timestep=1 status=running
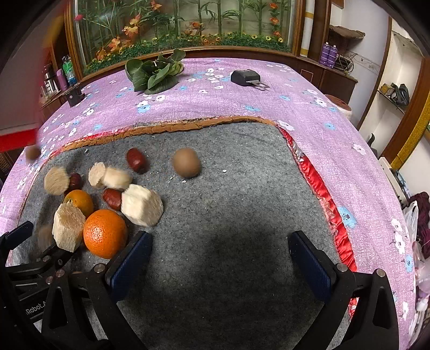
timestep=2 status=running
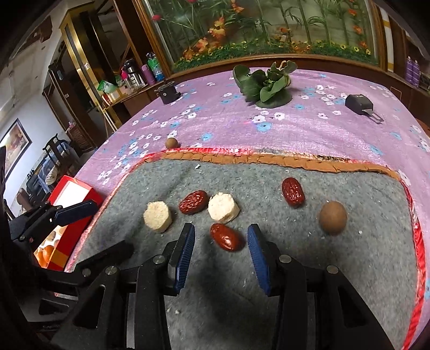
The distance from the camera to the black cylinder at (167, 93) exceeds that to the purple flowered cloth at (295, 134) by 253 millimeters.
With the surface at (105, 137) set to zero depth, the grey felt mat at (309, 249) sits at -3075 millimeters.
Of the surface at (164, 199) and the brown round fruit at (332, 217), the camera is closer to the brown round fruit at (332, 217).
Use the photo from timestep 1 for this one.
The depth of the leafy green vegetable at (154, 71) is 280 millimeters.
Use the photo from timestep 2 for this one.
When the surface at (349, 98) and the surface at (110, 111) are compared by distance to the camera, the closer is the surface at (349, 98).
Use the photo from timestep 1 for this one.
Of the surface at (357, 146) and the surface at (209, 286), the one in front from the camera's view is the surface at (209, 286).
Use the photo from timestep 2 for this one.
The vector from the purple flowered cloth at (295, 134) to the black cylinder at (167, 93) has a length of 432 millimeters.
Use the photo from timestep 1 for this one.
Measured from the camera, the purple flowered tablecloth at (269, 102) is 241 millimeters away.
